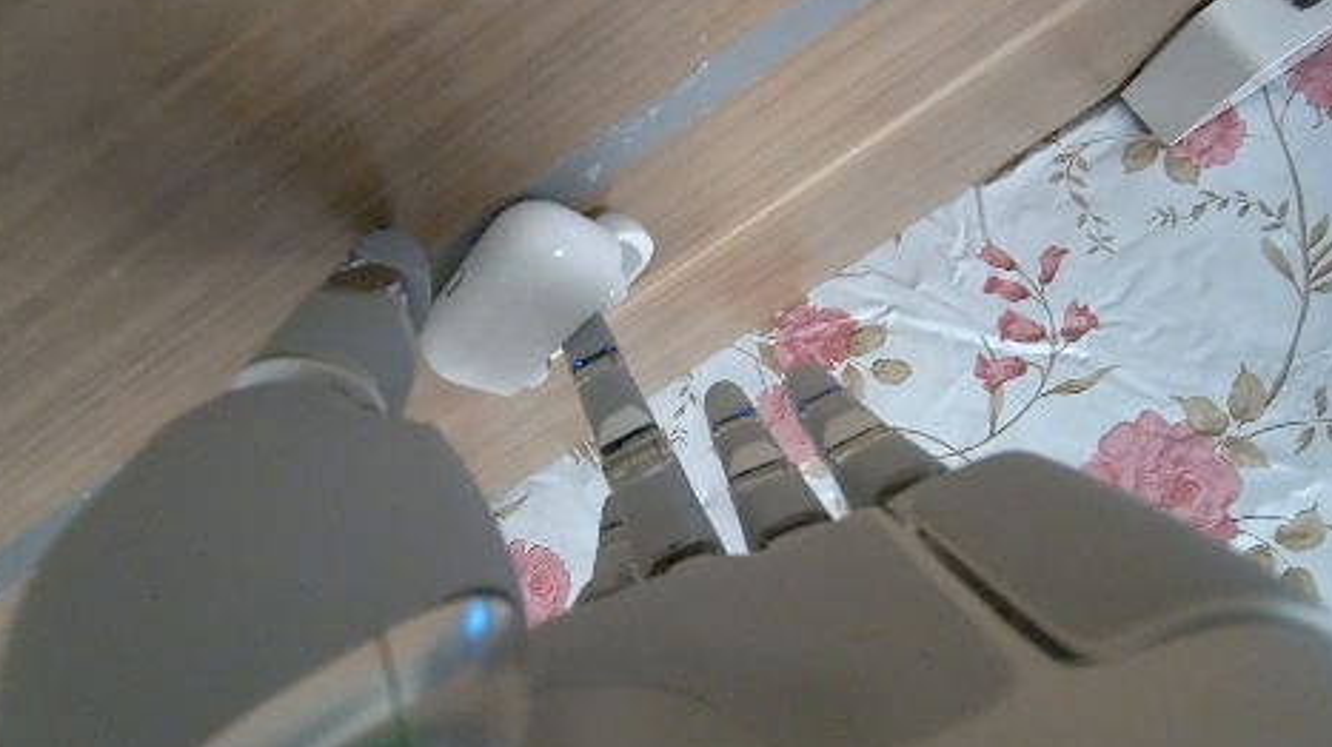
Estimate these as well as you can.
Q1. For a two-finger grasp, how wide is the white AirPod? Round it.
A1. Somewhere near 3 centimeters.

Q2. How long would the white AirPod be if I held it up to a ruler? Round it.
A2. I make the white AirPod about 6 centimeters.

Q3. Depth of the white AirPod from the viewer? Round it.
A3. Looks like 16 centimeters.

